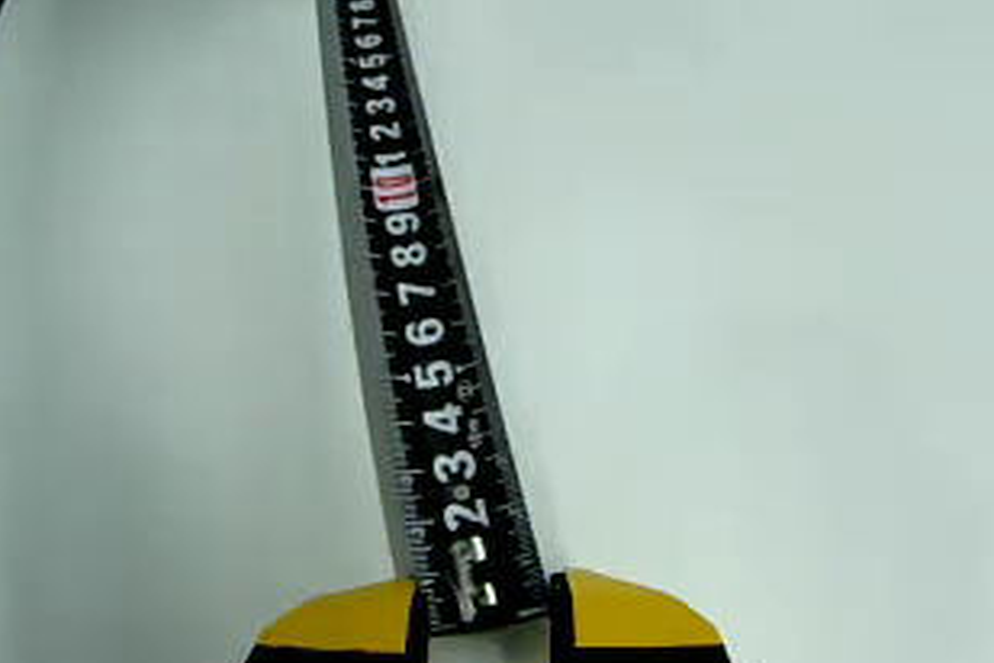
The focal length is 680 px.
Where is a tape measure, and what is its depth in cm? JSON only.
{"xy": [442, 452], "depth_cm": 12.9}
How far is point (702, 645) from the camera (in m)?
0.08
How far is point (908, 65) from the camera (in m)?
0.21
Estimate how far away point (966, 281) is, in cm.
16.1
